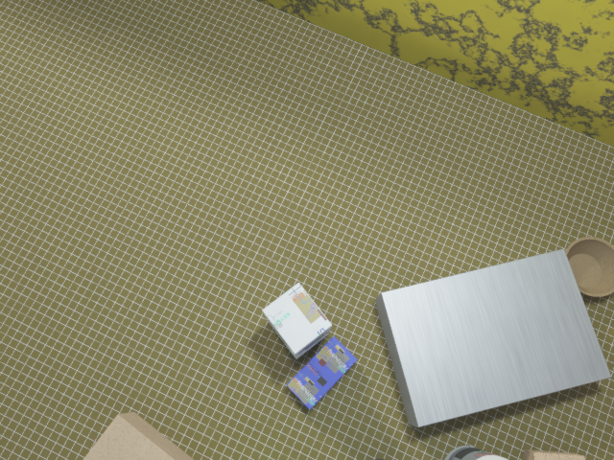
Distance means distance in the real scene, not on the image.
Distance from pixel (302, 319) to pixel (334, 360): 111 mm
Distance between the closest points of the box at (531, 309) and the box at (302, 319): 72 mm
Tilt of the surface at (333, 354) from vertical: 90°
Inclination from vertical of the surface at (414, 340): 90°
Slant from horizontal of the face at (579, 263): 0°
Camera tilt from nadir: 15°
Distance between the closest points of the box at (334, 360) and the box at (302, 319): 7 mm
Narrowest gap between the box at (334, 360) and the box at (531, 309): 45 mm
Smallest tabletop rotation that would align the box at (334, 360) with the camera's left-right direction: 45°
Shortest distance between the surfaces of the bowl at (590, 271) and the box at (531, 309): 5 mm
